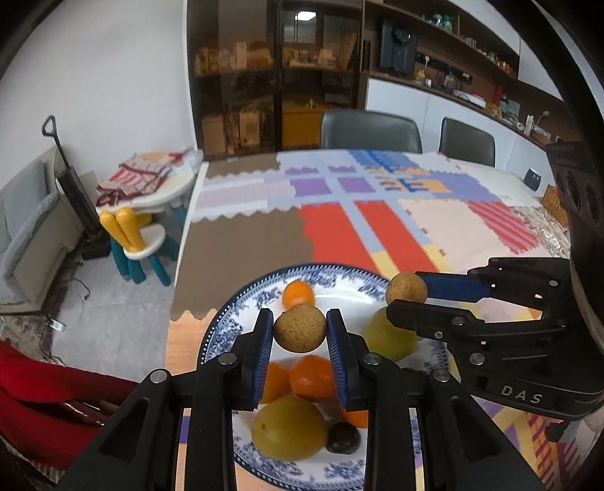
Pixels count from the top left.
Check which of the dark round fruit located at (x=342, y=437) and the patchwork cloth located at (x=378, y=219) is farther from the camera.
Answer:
the patchwork cloth
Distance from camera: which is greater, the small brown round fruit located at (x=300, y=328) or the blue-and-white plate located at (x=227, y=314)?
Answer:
the blue-and-white plate
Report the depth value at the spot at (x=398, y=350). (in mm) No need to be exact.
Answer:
161 mm
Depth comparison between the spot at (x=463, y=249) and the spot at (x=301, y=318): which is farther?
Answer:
the spot at (x=463, y=249)
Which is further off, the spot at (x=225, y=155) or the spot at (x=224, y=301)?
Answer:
the spot at (x=225, y=155)
